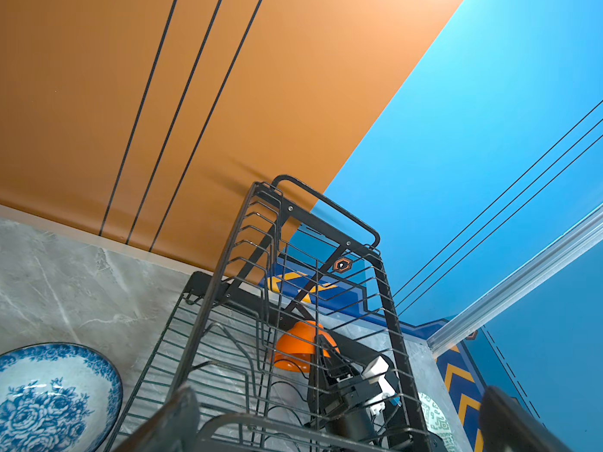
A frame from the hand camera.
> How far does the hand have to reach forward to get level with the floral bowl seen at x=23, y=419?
~4.6 in
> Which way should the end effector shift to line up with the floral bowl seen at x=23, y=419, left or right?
left
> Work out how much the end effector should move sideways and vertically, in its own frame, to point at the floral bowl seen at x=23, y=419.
11.8 in left, then 7.1 in down
